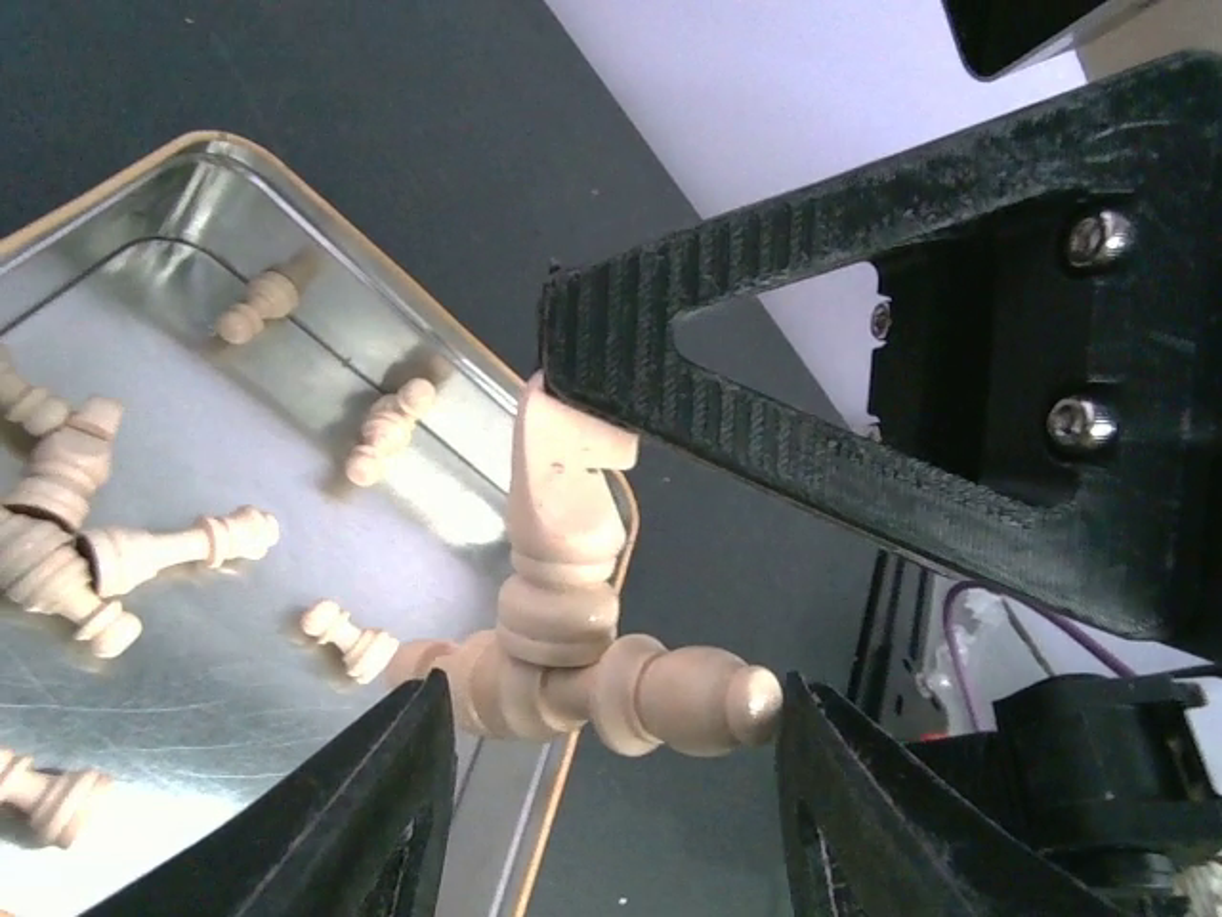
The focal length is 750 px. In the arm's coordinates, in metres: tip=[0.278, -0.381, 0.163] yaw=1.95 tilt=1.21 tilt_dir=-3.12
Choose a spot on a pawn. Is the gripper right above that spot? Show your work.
Pawn: pixel (58, 803)
Spot straight below the gripper: (618, 722)
Gap right in the image: about -0.038 m
Gap up in the image: about 0.003 m
Image right, in the arm's axes = (cos(yaw), sin(yaw)) = (cos(1.95), sin(1.95)) = (-0.370, 0.929)
Image up, in the arm's axes = (-sin(yaw), cos(yaw)) = (-0.929, -0.370)
Move = gap right * image right + gap up * image up = -0.038 * (-0.370, 0.929) + 0.003 * (-0.929, -0.370) = (0.011, -0.036) m
Target = tip + move = (0.278, -0.381) + (0.011, -0.036) = (0.289, -0.417) m
Length of the move = sqrt(0.011^2 + (-0.036)^2) = 0.038 m
Lined up (within 0.02 m)? 0.038 >= 0.02, so no
